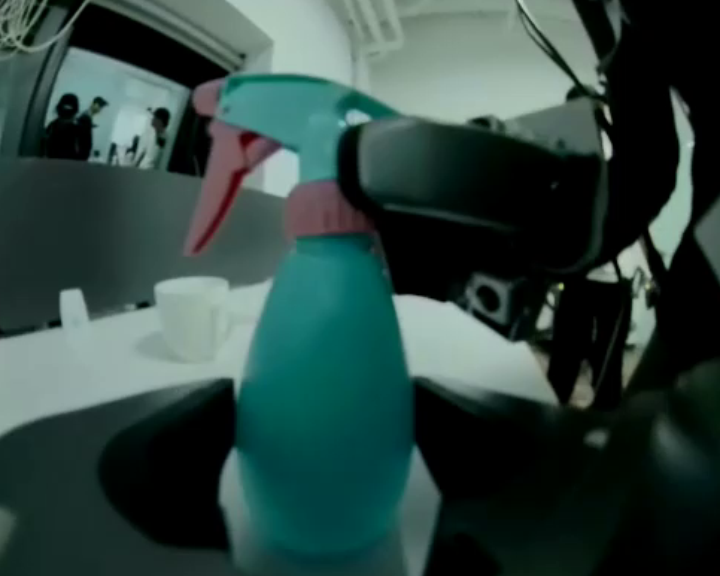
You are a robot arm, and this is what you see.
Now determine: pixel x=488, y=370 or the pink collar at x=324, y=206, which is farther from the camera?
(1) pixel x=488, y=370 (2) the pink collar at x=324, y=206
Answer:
(1) pixel x=488, y=370
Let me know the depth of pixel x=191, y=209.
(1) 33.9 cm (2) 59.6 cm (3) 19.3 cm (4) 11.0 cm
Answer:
(1) 33.9 cm
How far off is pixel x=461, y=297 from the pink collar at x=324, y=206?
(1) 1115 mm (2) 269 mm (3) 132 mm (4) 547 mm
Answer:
(3) 132 mm
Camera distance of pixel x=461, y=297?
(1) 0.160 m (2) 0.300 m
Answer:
(1) 0.160 m
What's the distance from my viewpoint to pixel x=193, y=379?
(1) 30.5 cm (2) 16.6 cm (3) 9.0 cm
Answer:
(2) 16.6 cm
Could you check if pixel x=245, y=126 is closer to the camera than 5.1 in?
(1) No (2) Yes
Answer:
(2) Yes
